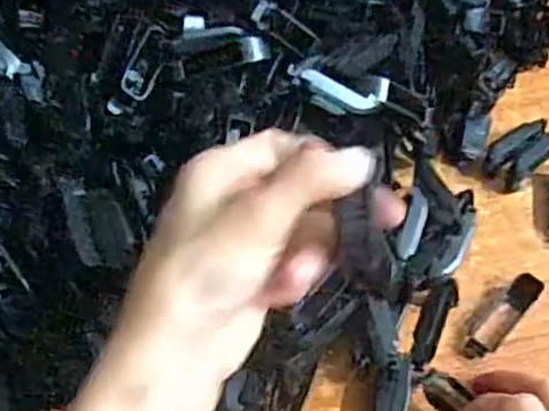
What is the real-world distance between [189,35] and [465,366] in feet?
0.784

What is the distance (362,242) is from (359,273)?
16mm

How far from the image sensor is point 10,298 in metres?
0.359

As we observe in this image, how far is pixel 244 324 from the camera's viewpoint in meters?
0.272

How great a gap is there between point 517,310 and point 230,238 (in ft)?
0.687

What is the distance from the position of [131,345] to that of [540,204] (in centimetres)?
28.6

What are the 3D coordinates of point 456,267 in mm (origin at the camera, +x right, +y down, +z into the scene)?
(102, 35, 405)

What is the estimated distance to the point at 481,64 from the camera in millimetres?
477

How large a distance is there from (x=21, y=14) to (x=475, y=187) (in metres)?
0.295

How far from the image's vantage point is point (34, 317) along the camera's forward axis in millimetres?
358

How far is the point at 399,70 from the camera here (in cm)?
42.5

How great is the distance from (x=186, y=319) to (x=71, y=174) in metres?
0.167

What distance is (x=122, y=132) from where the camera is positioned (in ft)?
1.326

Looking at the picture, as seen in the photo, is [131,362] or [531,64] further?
[531,64]

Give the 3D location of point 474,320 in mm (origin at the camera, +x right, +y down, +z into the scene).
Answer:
(109, 64, 394)

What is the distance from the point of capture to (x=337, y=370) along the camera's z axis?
378 millimetres

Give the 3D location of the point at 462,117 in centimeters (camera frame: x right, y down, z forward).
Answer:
(11.6, -5.4, 45.6)

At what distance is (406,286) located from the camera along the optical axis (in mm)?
387

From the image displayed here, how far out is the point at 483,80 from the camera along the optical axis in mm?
476
